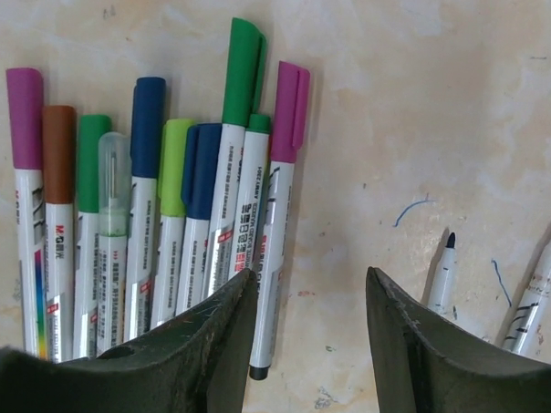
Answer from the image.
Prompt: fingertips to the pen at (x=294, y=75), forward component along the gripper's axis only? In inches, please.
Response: Roughly 2.7in.

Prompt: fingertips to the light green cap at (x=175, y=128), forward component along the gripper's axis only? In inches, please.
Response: Roughly 2.2in.

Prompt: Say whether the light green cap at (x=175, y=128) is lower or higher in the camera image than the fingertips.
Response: In the camera image, the light green cap at (x=175, y=128) appears higher than the fingertips.

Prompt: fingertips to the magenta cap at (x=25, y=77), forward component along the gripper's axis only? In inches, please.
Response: Roughly 2.8in.

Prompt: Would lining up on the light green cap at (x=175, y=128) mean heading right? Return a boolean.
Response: false

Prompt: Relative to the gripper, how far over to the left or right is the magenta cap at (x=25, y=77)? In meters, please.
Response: About 0.120m left.

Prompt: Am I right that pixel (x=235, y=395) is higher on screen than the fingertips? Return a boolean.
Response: False.

